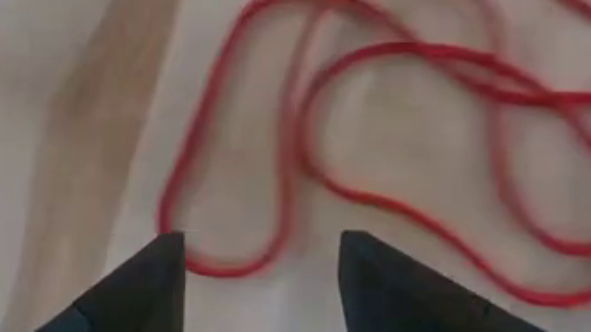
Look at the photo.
How far apart are the surface at <291, 53> and the surface at <422, 59> in real space, point to point? Answer: Approximately 1.0 inches
How far away does the surface at <452, 6> sit from the point where this was shot? Answer: Approximately 4.6 inches
Find the distance between the surface at <291, 53> and the camera. Answer: Approximately 4.7 inches
How far back from the lens is the surface at <244, 106>? Answer: Approximately 4.8 inches
how far is it the surface at <53, 18> to the surface at <452, 6> Answer: Approximately 3.3 inches
